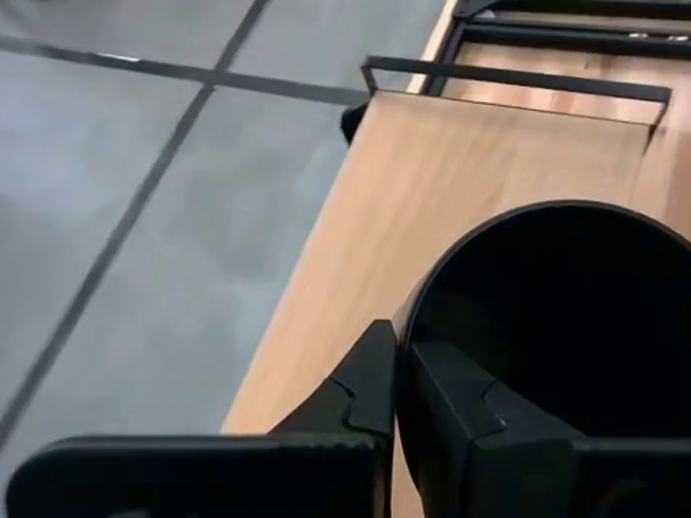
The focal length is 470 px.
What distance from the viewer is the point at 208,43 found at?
203.5 cm

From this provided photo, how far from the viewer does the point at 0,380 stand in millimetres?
1627

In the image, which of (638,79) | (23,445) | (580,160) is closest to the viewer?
(580,160)

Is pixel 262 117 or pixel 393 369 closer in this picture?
pixel 393 369

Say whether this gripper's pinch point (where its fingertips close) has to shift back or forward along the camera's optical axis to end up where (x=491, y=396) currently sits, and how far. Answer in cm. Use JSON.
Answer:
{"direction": "back", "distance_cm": 4.2}

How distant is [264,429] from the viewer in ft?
0.949

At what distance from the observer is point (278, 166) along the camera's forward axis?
1635 millimetres

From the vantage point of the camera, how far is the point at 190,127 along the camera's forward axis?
1.851 m

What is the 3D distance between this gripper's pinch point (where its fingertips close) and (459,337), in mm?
39

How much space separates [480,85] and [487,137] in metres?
0.231

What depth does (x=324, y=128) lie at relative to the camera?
5.385ft

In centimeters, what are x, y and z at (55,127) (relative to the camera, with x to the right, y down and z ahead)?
(-129.0, -58.6, 211.1)

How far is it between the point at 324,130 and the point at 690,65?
127.8cm

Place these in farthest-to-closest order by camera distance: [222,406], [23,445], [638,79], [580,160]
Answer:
[23,445] → [222,406] → [638,79] → [580,160]

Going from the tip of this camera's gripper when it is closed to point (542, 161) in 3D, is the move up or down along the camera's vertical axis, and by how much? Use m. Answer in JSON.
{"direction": "up", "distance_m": 0.085}

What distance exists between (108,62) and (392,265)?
2407mm

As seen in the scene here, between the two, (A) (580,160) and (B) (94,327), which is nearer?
(A) (580,160)

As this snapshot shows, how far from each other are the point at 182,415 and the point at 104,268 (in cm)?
65.2

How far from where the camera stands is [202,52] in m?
2.023

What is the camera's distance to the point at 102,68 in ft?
7.188

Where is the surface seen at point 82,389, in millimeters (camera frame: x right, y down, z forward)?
(-841, 418, 1511)

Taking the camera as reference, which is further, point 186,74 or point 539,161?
point 186,74

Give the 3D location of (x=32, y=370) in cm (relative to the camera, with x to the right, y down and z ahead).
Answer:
(-106.0, 37.9, 160.1)

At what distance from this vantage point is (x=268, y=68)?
1.857m

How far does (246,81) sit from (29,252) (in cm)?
107.8

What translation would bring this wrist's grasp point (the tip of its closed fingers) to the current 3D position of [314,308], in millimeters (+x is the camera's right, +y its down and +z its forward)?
(-35, 13, 203)

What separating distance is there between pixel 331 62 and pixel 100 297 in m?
1.193
